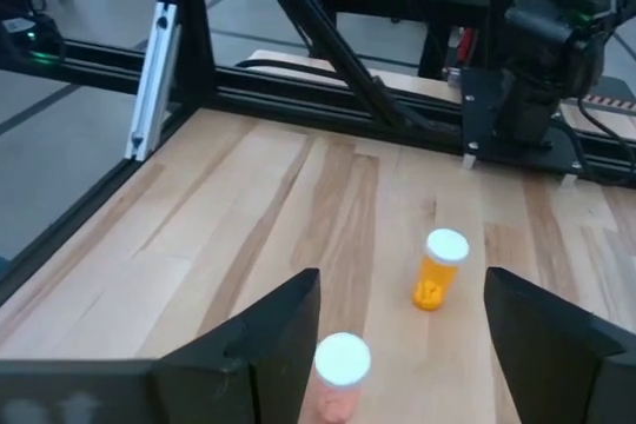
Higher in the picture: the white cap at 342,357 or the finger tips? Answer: The finger tips.
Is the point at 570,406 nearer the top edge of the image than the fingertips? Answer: No.
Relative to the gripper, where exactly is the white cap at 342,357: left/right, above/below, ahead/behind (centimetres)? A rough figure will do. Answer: Left: 2 cm, down: 7 cm and forward: 5 cm.
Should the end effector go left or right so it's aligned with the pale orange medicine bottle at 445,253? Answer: Right.
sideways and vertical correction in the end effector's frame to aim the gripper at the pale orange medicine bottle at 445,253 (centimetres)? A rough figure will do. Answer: Right: 5 cm and down: 5 cm.
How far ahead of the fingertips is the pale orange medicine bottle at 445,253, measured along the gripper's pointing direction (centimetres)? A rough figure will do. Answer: 12 cm.
